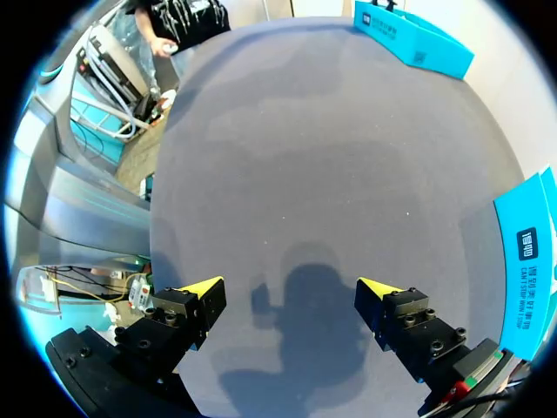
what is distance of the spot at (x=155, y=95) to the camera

I'd say 54.1 inches.

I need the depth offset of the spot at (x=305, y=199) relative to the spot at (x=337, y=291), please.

About 1.3 inches further away.

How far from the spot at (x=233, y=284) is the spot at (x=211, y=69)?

approx 21.8 inches

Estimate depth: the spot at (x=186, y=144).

11.4 inches, roughly.

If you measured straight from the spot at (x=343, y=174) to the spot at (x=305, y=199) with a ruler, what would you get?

Straight line: 2.5 inches.

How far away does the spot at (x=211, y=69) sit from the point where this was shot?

About 14.5 inches from the camera.

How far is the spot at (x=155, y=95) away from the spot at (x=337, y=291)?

That's roughly 99.7 inches.

